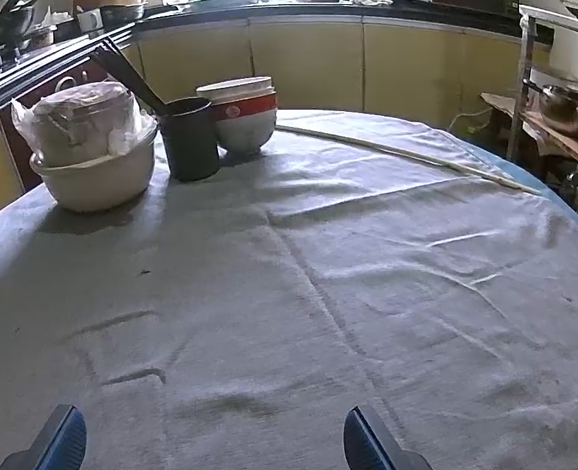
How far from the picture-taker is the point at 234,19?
4.757 ft

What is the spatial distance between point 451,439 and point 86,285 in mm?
367

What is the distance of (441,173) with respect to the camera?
23.46 inches

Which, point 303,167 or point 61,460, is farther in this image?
point 303,167

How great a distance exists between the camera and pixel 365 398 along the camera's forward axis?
290 millimetres

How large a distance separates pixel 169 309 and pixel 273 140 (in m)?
0.404

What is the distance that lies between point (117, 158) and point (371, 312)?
1.108 ft

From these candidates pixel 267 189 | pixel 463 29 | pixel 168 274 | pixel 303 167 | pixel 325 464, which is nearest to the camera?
pixel 325 464

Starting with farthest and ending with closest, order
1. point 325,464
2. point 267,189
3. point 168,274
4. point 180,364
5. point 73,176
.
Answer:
1. point 267,189
2. point 73,176
3. point 168,274
4. point 180,364
5. point 325,464

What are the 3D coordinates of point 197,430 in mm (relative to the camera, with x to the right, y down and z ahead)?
(-61, 136, 266)

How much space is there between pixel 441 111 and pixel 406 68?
23.4 centimetres

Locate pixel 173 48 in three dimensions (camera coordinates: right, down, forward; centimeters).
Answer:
(-41.0, -73.9, 148.3)

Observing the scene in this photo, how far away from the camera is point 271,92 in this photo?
0.601 m

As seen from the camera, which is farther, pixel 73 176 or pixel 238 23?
pixel 238 23

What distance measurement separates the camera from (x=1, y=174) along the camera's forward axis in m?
0.650

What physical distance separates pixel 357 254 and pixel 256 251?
0.104m

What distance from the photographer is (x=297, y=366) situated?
1.033ft

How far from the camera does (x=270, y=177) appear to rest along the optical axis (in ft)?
1.896

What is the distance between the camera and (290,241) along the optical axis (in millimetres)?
451

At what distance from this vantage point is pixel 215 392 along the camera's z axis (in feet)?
0.959

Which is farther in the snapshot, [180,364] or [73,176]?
[73,176]

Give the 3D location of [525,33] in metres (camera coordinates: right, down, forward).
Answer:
(0.652, -0.556, 0.909)

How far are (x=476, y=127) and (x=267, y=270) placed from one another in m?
1.543
